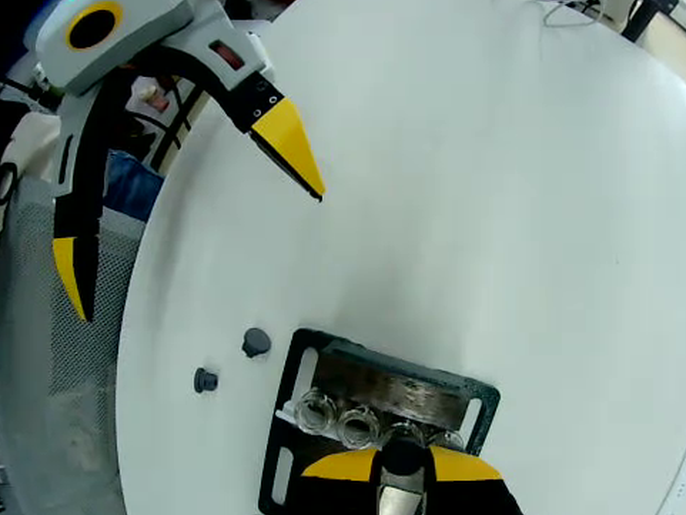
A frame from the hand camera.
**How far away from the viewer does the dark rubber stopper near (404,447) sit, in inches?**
4.1

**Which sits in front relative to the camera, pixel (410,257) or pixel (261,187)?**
pixel (410,257)

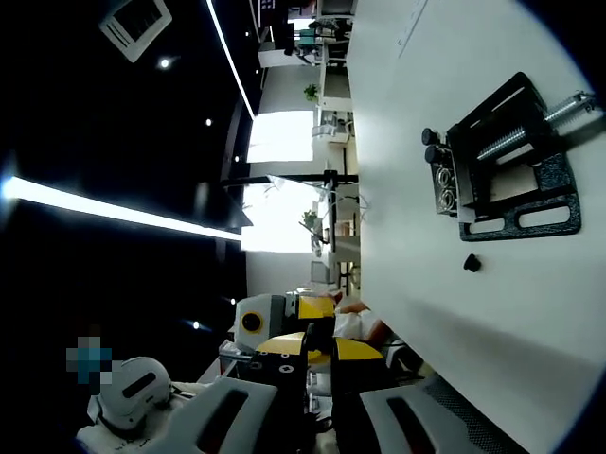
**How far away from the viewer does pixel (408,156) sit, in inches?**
12.7

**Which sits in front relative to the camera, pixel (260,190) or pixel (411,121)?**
pixel (411,121)

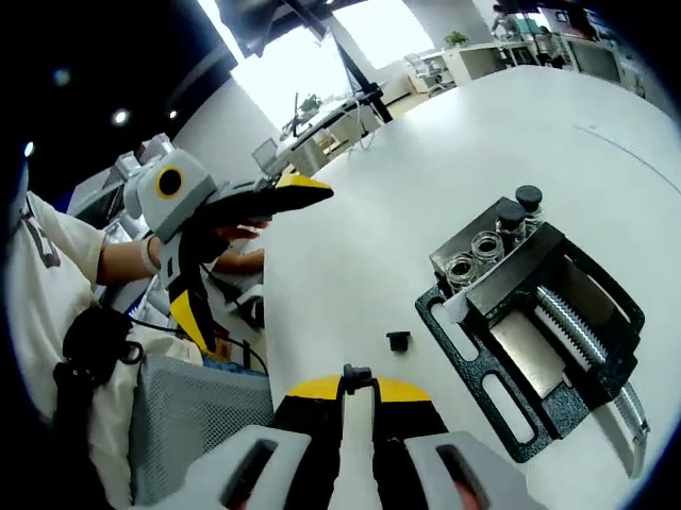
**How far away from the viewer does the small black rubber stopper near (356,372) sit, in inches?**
4.7

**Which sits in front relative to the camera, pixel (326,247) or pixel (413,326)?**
pixel (413,326)

